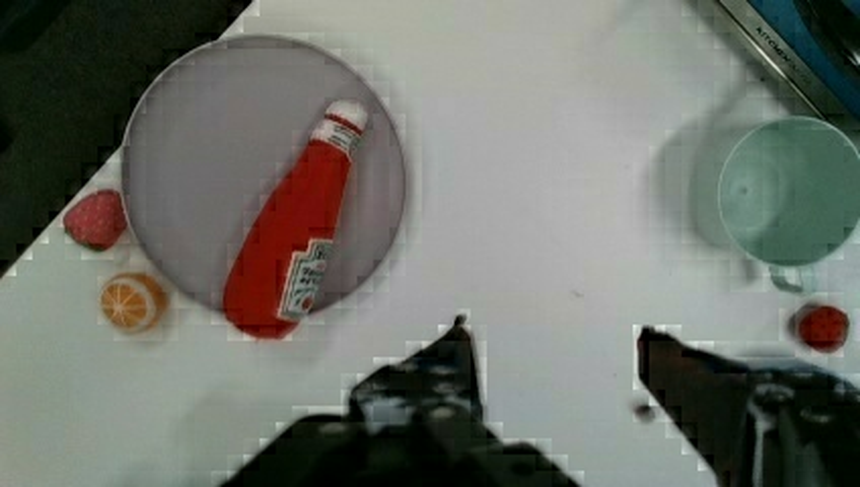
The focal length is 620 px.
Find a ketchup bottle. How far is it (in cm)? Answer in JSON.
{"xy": [252, 299], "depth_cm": 51.0}
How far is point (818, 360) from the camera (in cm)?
57.6
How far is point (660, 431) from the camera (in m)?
0.57
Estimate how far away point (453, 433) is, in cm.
10.1
